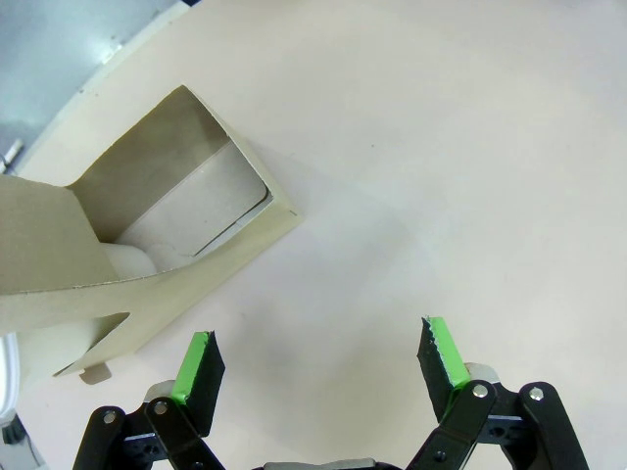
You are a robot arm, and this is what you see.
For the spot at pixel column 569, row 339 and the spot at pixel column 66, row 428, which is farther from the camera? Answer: The spot at pixel column 66, row 428.
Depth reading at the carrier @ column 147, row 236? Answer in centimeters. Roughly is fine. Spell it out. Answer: Twenty-six centimetres.
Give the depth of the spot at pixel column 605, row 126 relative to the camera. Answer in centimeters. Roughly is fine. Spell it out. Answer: Twenty-one centimetres.
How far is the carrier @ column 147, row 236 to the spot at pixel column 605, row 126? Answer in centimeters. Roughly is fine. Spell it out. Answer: Thirty-nine centimetres.
